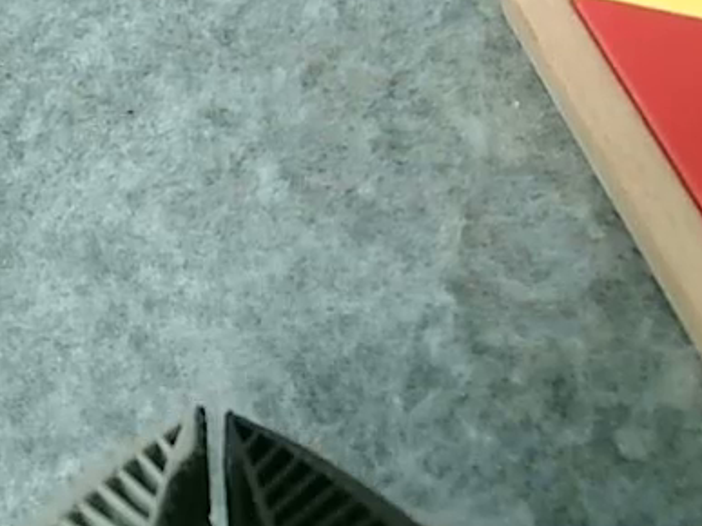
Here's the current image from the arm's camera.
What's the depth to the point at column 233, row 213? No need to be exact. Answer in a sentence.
The z-distance from the camera to the point at column 233, row 213 is 16 centimeters.
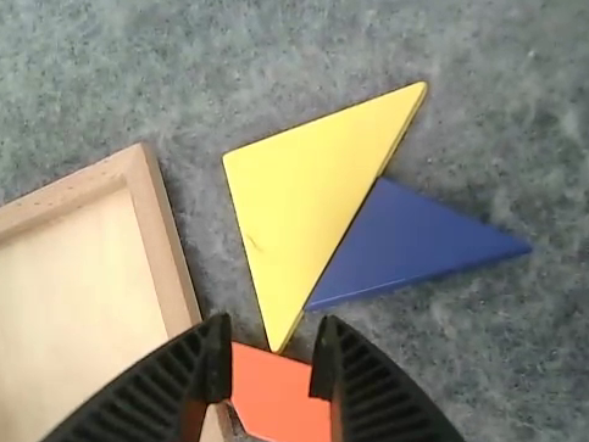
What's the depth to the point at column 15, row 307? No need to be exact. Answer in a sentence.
The z-distance from the camera to the point at column 15, row 307 is 20 centimeters.
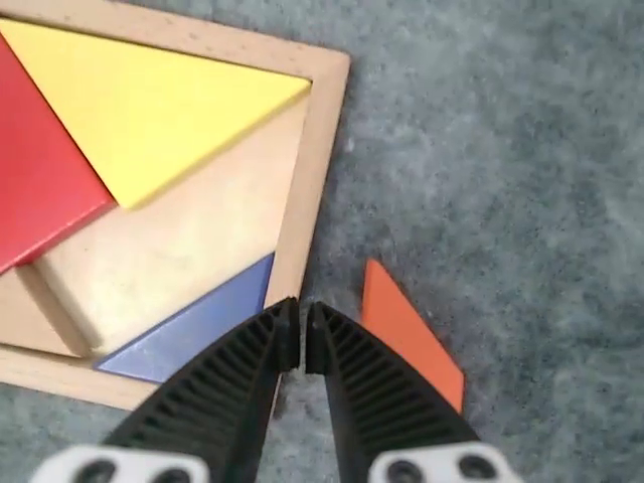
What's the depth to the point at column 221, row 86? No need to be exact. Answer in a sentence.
The z-distance from the camera to the point at column 221, row 86 is 14 centimeters.
